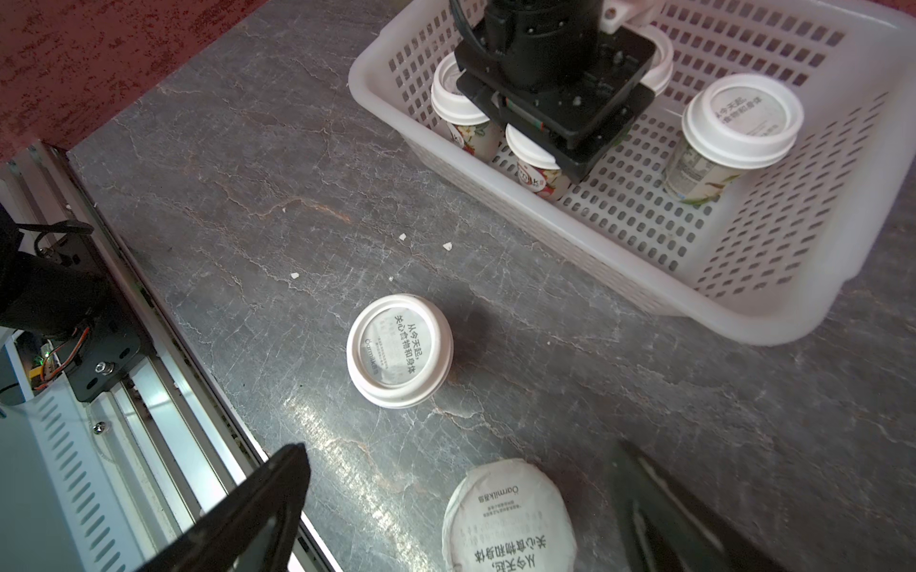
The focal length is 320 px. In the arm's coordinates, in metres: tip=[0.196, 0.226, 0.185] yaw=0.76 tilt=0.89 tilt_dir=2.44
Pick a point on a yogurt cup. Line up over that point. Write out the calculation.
Yogurt cup: at (742, 120)
Spot straight below the gripper: (483, 445)
Offset right in the image ≈ 0.204 m
Offset up in the image ≈ 0.210 m
Image right, in the arm's axes = (cos(yaw), sin(yaw)) = (cos(0.76), sin(0.76)) = (0.725, 0.689)
Image up, in the arm's axes = (-sin(yaw), cos(yaw)) = (-0.689, 0.725)
Move = offset right × image right + offset up × image up = 0.204 × (0.725, 0.689) + 0.210 × (-0.689, 0.725) = (0.003, 0.293) m
Goal = tip + move = (0.196, 0.226) + (0.003, 0.293) = (0.199, 0.519) m
Length of the move = √(0.003² + 0.293²) = 0.293 m
Lined up to begin with (within 0.02 m)? 0.293 ≥ 0.02, so no
